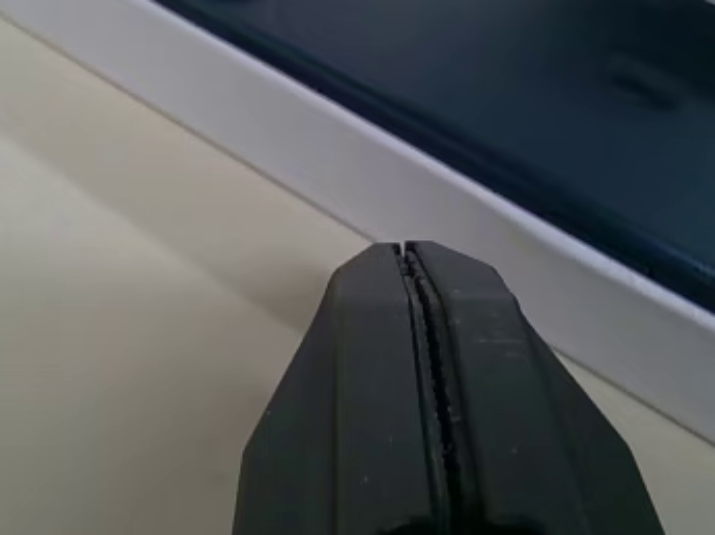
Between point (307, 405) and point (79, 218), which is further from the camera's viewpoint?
point (79, 218)

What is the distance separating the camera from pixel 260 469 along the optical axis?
64 mm

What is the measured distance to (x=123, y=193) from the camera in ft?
0.43

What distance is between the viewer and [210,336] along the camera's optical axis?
116mm

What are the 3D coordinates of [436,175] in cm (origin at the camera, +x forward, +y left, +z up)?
(11.5, -1.1, 1.3)

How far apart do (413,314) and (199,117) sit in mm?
76

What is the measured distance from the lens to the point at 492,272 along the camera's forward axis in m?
0.08

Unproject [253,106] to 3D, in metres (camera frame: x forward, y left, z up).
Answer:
(0.128, 0.016, 0.026)

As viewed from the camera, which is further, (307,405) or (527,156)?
(527,156)

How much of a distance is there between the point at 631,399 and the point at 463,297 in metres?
0.06

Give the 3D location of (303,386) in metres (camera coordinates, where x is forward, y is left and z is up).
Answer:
(0.070, 0.004, -0.010)

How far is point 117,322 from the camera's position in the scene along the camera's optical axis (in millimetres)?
114

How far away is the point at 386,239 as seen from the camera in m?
0.13

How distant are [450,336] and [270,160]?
0.07 m

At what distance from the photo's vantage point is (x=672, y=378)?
0.375 feet

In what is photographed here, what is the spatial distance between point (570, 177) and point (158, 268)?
0.204 feet

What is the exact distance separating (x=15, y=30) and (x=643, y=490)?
14.0cm

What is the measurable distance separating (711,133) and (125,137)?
0.321 ft

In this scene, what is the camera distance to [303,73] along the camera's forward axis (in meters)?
0.12

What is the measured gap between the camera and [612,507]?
0.06 meters

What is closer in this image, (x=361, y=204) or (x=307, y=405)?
(x=307, y=405)
